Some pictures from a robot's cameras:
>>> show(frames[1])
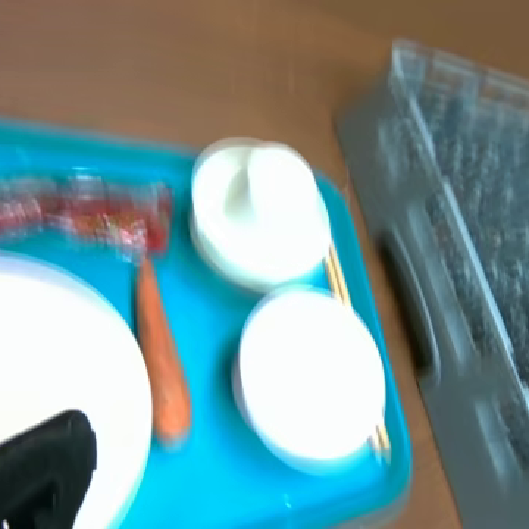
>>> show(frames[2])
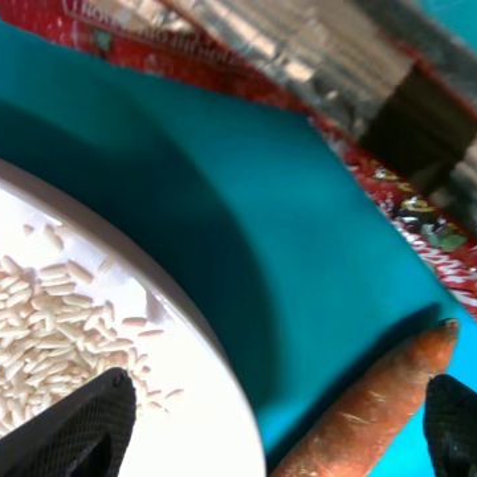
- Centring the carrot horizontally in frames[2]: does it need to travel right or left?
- left
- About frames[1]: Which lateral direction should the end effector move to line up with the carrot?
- left
